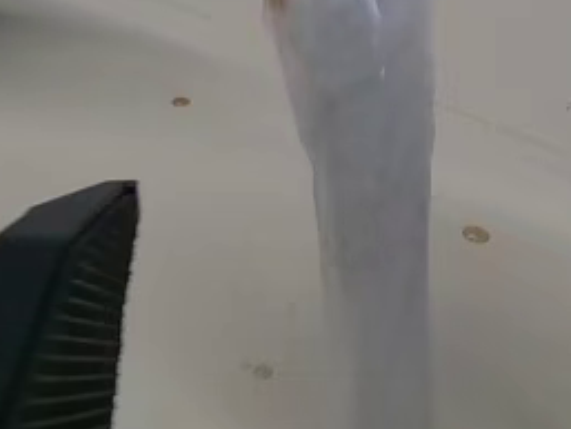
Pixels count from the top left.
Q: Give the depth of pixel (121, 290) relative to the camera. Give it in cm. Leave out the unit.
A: 9.2
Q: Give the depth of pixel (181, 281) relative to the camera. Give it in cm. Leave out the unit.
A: 15.3
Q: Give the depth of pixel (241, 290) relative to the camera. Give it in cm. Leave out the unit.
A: 15.0
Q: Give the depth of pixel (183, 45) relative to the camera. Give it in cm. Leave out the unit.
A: 26.0
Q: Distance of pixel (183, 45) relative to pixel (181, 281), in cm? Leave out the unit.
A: 12.5
